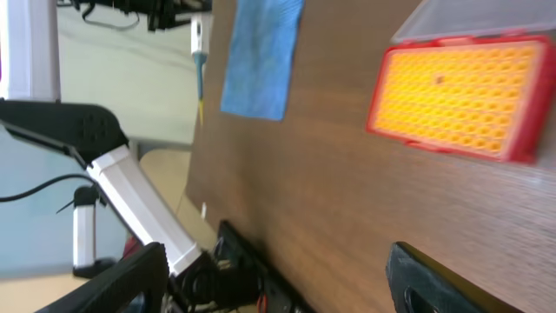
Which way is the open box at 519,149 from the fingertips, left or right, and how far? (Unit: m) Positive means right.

0.167

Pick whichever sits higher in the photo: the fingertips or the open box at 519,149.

the open box at 519,149

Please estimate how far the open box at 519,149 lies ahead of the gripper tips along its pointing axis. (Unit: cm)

10.9

